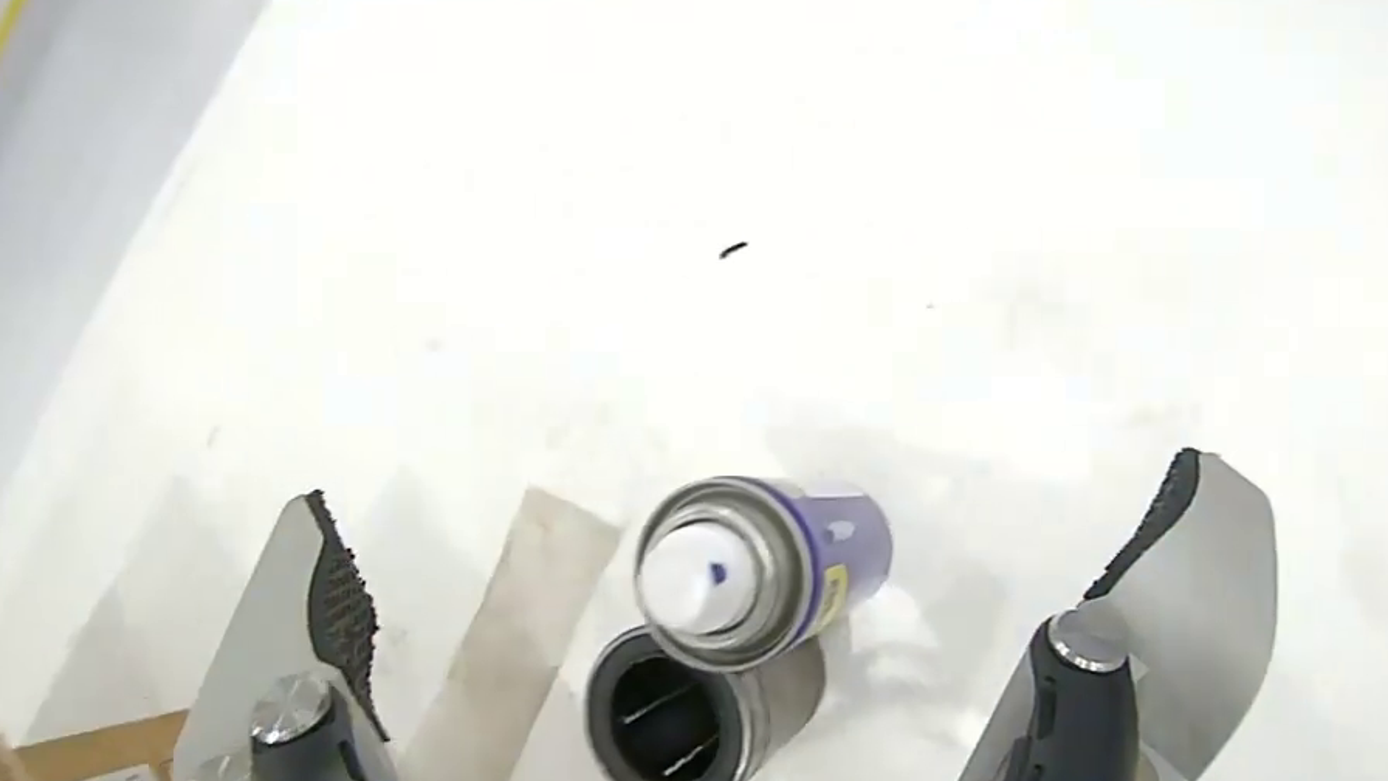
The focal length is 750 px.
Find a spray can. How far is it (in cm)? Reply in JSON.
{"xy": [741, 567], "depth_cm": 15.5}
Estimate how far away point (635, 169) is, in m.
0.285
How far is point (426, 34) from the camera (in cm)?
33.0
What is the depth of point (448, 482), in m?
0.315
